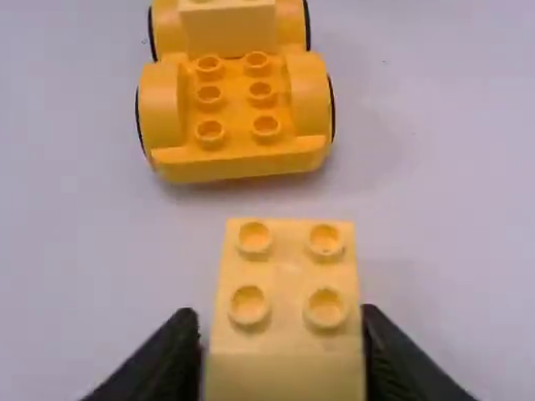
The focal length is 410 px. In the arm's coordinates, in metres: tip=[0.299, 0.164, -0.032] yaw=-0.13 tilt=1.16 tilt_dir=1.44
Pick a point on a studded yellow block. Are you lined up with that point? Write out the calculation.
Studded yellow block: pixel (286, 359)
Going straight down, the gripper lands at: (279, 329)
Error right in the picture ≈ 0.001 m
Error up in the picture ≈ -0.010 m
Picture right, in the arm's axes = (cos(yaw), sin(yaw)) = (cos(-0.13), sin(-0.13)) = (0.992, -0.130)
Picture up, in the arm's axes = (-sin(yaw), cos(yaw)) = (0.130, 0.992)
Move = error right · picture right + error up · picture up = 0.001 · (0.992, -0.130) + (-0.010) · (0.130, 0.992) = (0.000, -0.010) m
Target = tip + move = (0.299, 0.164) + (0.000, -0.010) = (0.299, 0.154) m
Distance to move = √(0.000² + (-0.010)²) = 0.010 m
Lined up (within 0.02 m)? 0.010 < 0.02, so yes
